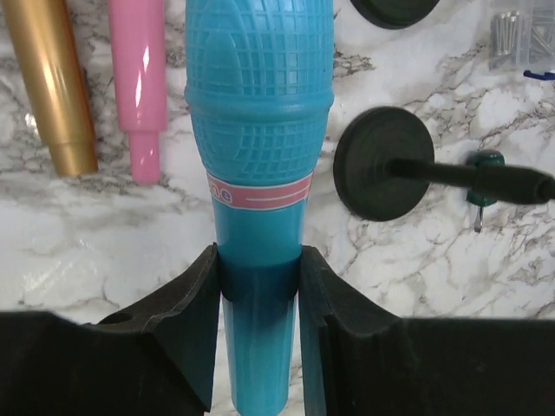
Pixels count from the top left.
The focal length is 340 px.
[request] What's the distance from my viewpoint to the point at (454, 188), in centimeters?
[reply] 37.5
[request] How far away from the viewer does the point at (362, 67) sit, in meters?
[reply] 0.301
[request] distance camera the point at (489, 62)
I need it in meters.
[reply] 0.356
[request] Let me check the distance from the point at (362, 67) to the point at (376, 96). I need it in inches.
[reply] 1.2
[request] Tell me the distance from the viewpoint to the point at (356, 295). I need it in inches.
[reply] 3.6
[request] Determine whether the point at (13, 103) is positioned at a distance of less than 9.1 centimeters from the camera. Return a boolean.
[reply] False
